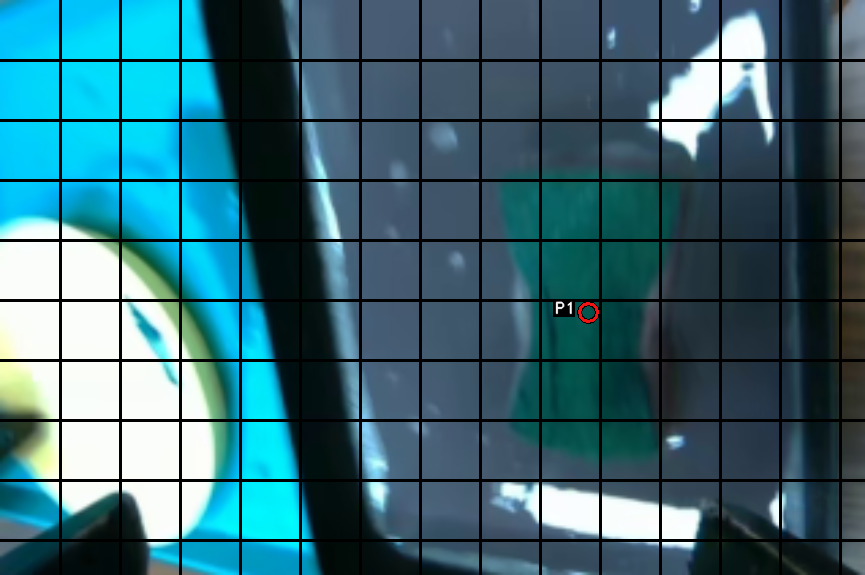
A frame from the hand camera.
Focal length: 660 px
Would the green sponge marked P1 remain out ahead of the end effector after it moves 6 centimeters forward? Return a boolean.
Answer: true
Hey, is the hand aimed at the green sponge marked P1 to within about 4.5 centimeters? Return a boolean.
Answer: false
